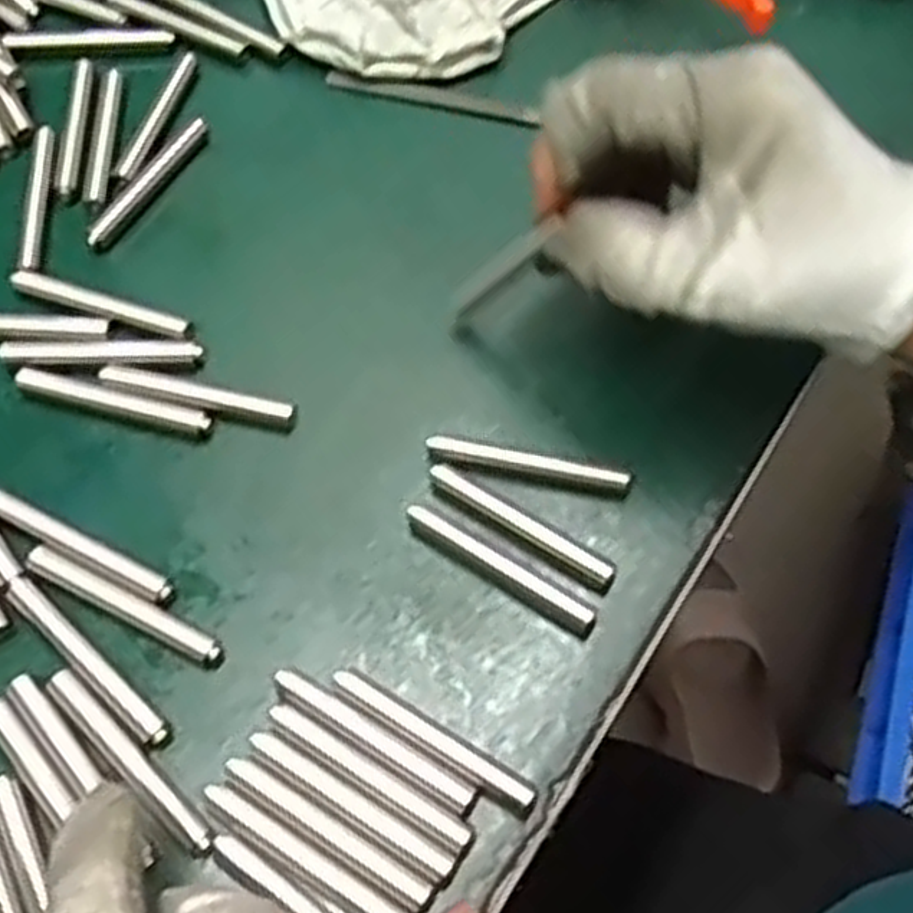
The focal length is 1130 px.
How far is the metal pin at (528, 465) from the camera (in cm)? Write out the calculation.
Opposite edges: (425, 445), (631, 487)
Physical size ≈ 6.0 cm
Size in the image = √((631 − 425)² + (487 − 445)²) = 210 px
Distance from the camera = focal length × physical size / size in the image = 1130 × 6.0 / 210 = 32.3 cm
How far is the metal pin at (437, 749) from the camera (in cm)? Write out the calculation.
Opposite edges: (333, 674), (534, 805)
Physical size ≈ 6.0 cm
Size in the image = √((534 − 333)² + (805 − 674)²) = 240 px
Distance from the camera = focal length × physical size / size in the image = 1130 × 6.0 / 240 = 28.2 cm
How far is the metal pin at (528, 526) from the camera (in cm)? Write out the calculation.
Opposite edges: (430, 469), (612, 583)
Physical size ≈ 6.0 cm
Size in the image = √((612 − 430)² + (583 − 469)²) = 215 px
Distance from the camera = focal length × physical size / size in the image = 1130 × 6.0 / 215 = 31.5 cm
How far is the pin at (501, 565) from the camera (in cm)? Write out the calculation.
Opposite edges: (405, 515), (593, 627)
Physical size ≈ 6.0 cm
Size in the image = √((593 − 405)² + (627 − 515)²) = 219 px
Distance from the camera = focal length × physical size / size in the image = 1130 × 6.0 / 219 = 31.0 cm
